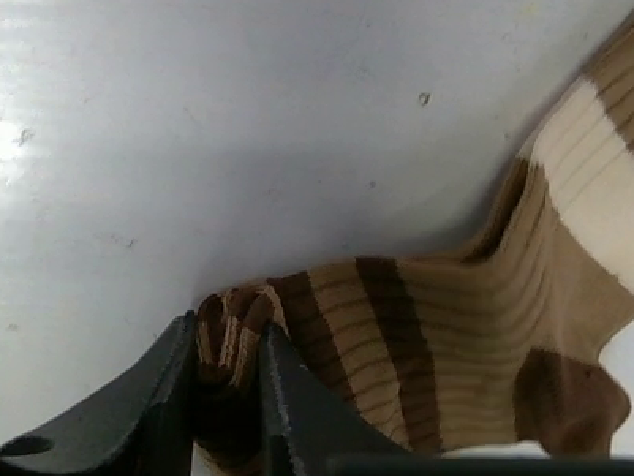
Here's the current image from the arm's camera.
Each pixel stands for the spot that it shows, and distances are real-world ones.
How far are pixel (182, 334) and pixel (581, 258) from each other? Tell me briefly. The estimated distance from pixel (581, 258) to pixel (182, 334) is 11.0 cm.
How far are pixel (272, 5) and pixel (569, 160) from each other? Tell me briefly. The estimated distance from pixel (569, 160) to pixel (272, 5) is 8.4 cm.
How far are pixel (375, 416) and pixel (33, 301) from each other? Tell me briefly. The estimated distance from pixel (33, 301) to pixel (375, 416) is 9.3 cm.
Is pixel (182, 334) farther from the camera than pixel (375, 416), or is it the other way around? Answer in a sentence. Between pixel (182, 334) and pixel (375, 416), the one lying at greater depth is pixel (375, 416).
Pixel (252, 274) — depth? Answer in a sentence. From the viewpoint of this photo, pixel (252, 274) is 15.4 cm away.
